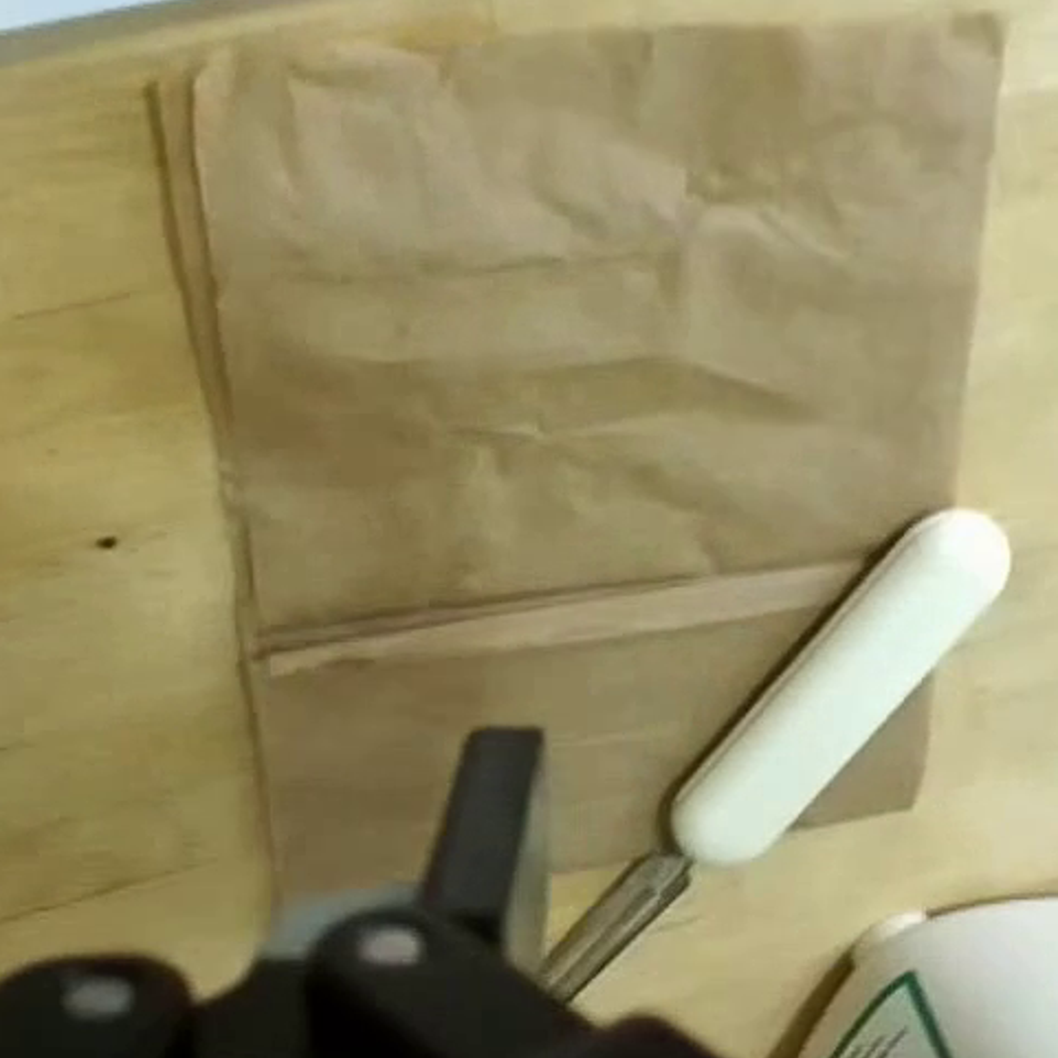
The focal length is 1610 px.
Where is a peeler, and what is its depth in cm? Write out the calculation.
Position in the image: (839, 693)
Endpoints: (734, 720), (822, 797)
Size in pixels = sqrt((822 - 734)^2 + (797 - 720)^2) = 117 px
Actual size ≈ 3.1 cm
Distance from the camera = focal length * actual size / size in pixels = 1610 * 3.1 / 117 = 42.7 cm
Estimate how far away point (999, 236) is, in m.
0.357
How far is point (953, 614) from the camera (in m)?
0.387
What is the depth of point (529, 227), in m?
0.321
